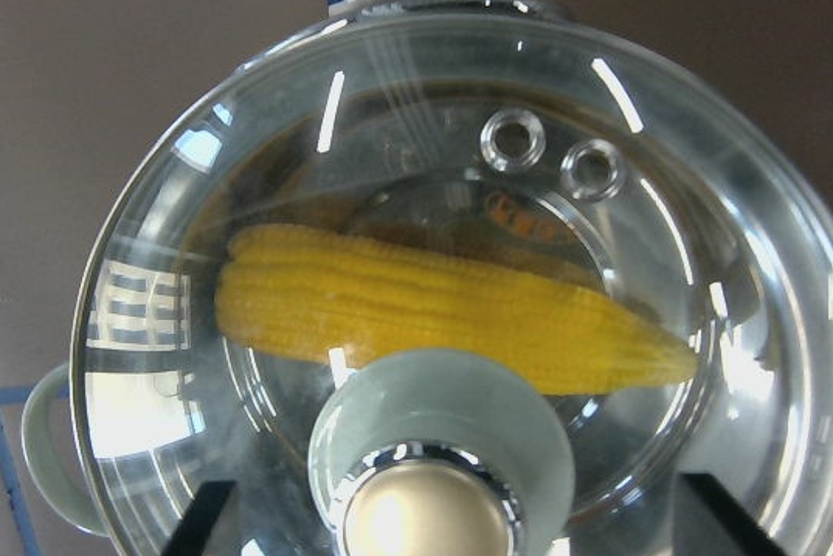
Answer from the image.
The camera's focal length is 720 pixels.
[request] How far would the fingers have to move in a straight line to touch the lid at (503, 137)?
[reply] 12.3 cm.
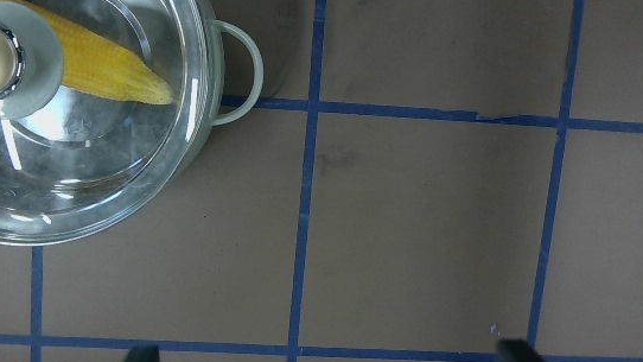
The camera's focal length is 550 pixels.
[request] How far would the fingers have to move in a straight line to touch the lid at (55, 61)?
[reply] 24.4 cm.
